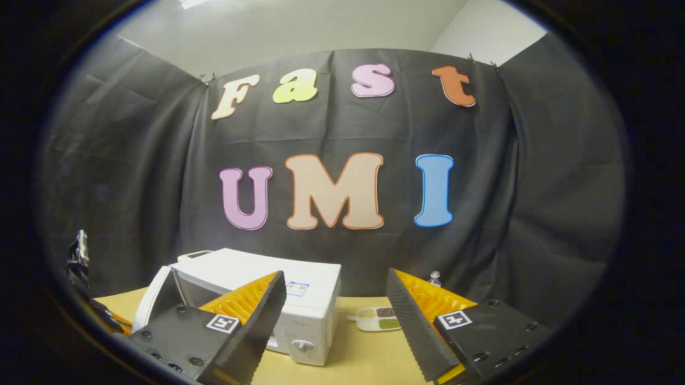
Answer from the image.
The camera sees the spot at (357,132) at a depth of 0.763 m.
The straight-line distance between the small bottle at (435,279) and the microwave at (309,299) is 0.469 m.
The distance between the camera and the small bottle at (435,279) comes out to 0.570 m.
